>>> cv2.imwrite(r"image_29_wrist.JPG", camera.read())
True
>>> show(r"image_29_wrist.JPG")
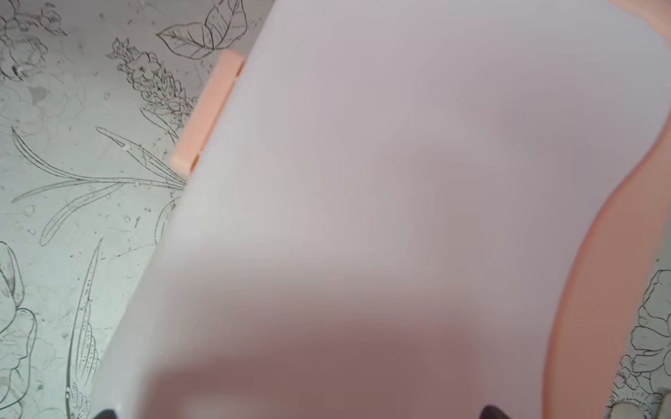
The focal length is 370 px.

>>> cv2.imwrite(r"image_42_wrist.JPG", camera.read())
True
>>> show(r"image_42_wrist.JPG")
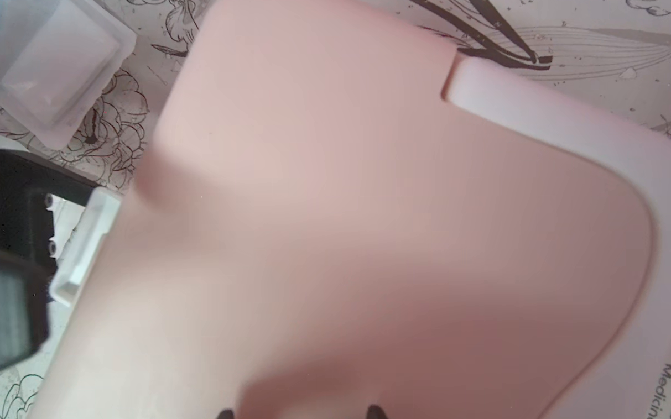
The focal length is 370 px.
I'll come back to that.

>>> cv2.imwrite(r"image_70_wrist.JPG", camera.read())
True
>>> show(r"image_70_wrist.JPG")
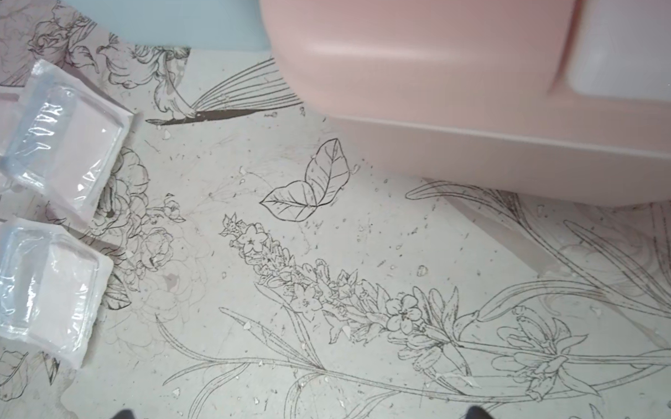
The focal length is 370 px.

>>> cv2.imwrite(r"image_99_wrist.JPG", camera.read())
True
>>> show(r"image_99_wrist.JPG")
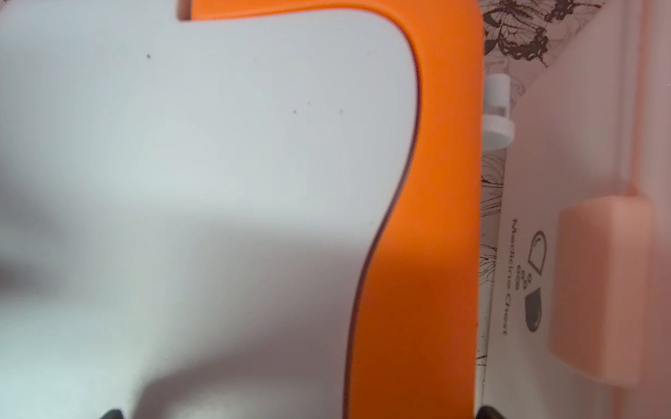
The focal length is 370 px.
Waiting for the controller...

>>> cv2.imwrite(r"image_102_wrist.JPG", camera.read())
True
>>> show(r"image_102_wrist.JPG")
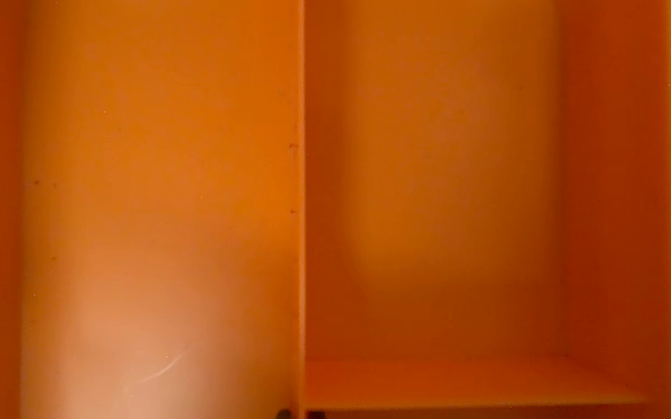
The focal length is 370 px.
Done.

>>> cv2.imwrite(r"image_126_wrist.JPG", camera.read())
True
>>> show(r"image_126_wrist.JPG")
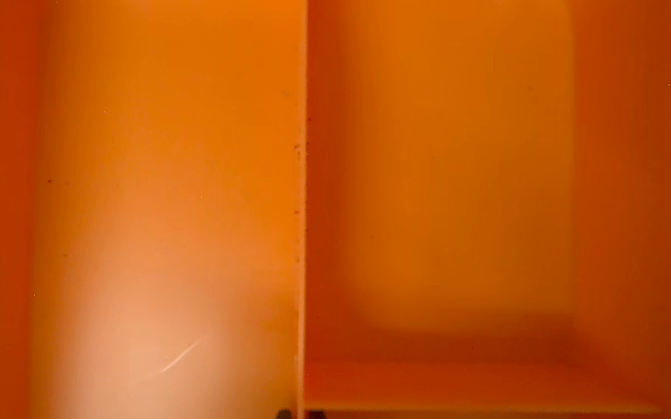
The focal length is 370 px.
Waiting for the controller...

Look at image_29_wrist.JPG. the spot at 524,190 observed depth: 131mm
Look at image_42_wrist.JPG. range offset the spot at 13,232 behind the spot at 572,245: 38mm
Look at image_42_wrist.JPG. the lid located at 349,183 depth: 103mm
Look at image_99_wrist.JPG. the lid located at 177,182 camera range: 94mm
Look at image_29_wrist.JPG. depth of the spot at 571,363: 127mm
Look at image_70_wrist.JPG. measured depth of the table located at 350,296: 236mm
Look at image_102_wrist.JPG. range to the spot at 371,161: 101mm
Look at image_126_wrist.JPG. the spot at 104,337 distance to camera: 92mm
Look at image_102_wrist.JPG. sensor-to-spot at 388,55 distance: 102mm
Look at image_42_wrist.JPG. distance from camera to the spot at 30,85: 244mm
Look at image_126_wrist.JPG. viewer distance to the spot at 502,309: 101mm
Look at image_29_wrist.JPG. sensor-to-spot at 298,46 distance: 119mm
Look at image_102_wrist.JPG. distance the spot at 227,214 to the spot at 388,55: 58mm
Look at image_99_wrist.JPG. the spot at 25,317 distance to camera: 95mm
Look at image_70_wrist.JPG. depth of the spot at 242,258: 255mm
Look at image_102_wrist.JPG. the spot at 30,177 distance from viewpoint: 87mm
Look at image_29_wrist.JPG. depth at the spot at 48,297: 231mm
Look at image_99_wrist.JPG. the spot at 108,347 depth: 91mm
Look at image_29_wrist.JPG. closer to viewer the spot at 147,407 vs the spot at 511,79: The spot at 147,407
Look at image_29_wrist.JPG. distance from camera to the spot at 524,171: 132mm
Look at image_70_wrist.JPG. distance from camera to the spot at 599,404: 204mm
